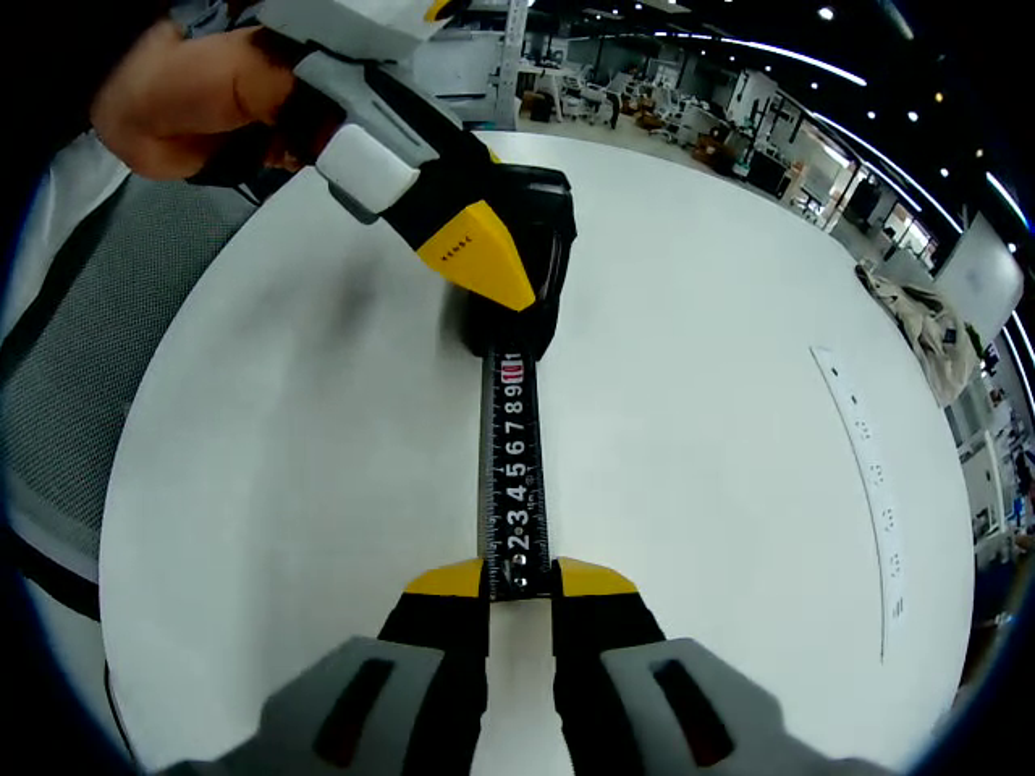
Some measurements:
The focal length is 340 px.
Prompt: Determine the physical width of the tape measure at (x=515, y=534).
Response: Probably around 2.3 centimeters.

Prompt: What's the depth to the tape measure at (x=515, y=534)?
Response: Close to 11.5 centimeters.

